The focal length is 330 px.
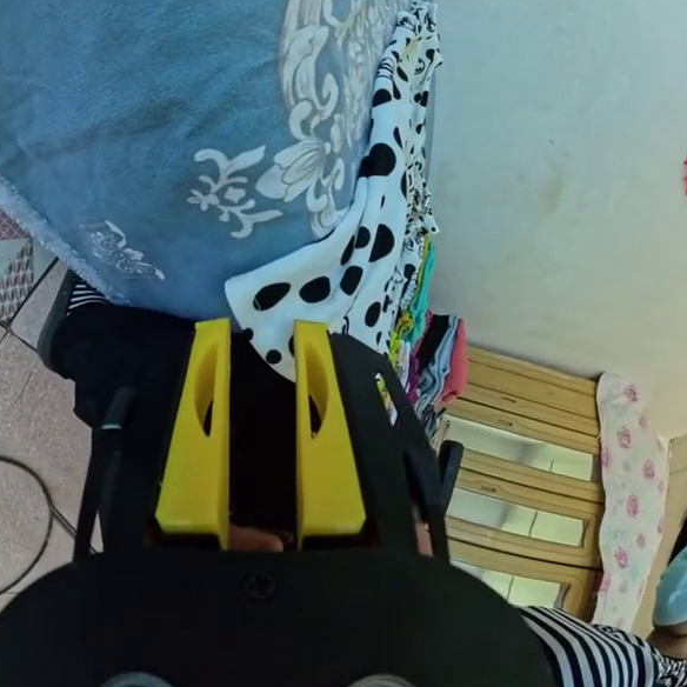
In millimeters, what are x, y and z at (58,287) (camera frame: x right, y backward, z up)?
(-440, -381, 89)

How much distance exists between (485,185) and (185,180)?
107.0 centimetres

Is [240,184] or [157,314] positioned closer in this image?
[240,184]

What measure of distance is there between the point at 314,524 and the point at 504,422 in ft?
5.57

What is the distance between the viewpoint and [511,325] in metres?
1.53

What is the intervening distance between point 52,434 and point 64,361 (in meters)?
0.25

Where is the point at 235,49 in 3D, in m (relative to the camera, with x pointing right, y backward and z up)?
(-0.027, -0.073, 0.090)

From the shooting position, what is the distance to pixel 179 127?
9.0cm

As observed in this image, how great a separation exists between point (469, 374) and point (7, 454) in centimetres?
177.4

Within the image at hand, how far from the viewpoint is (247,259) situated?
0.16m

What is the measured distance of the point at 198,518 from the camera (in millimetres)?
58

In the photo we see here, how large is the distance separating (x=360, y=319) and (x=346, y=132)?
12.0 centimetres

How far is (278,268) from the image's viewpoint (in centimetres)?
15.6

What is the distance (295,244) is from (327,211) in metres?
0.02

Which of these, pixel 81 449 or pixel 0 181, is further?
pixel 81 449

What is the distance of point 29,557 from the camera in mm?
393

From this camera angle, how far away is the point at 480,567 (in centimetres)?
127.7

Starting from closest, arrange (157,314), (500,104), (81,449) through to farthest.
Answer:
(157,314)
(81,449)
(500,104)

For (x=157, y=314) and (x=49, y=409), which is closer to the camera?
(x=157, y=314)

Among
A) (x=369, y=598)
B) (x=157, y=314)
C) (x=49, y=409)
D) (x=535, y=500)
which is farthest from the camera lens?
(x=535, y=500)

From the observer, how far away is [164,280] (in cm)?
20.5

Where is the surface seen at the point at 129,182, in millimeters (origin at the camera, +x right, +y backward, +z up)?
(-93, -117, 74)

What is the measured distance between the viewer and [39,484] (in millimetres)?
409
